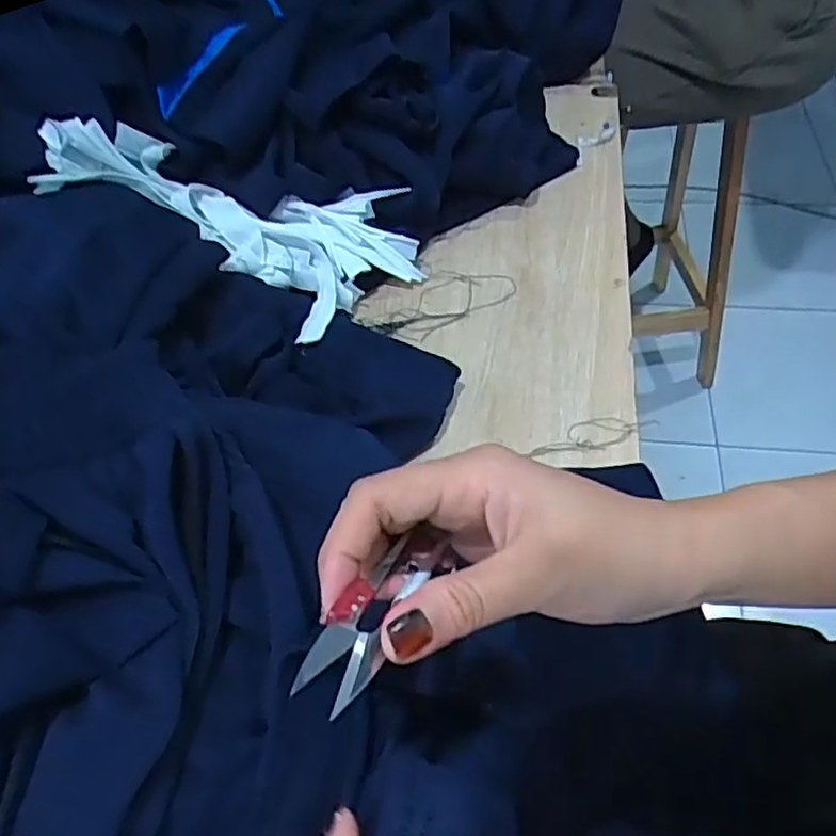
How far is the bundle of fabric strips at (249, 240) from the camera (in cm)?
49.9
